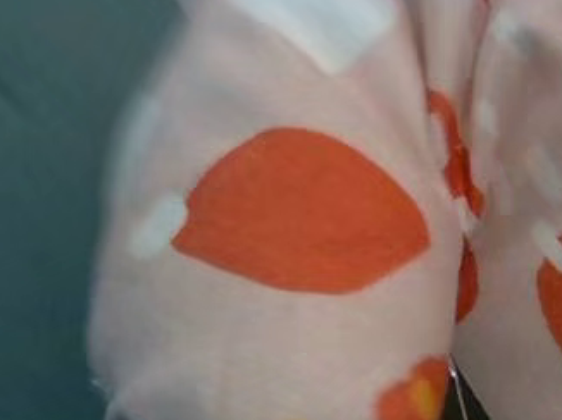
- Find the depth of the spot at pixel (x=390, y=346). Use a full sentence.
- The depth of the spot at pixel (x=390, y=346) is 2.6 inches.
- From where this photo was taken, how far away is the spot at pixel (x=480, y=136)? Use a full sentence.
- The photo places the spot at pixel (x=480, y=136) at a depth of 4.1 inches.
- Depth reading at the spot at pixel (x=440, y=288)? Use a full sentence.
- The camera's distance to the spot at pixel (x=440, y=288) comes out to 2.9 inches.
- Is the spot at pixel (x=316, y=80) less than 2 inches from the camera? (yes/no)
- no
- Between the spot at pixel (x=257, y=197) and the spot at pixel (x=554, y=188), which is nearer the lens? Use a full sentence.
- In the depth comparison of the spot at pixel (x=554, y=188) and the spot at pixel (x=257, y=197), the closer one is the spot at pixel (x=257, y=197).
- Along the viewing direction, how far away is the spot at pixel (x=266, y=379)? Use a full sentence.
- The distance from the camera to the spot at pixel (x=266, y=379) is 2.5 inches.
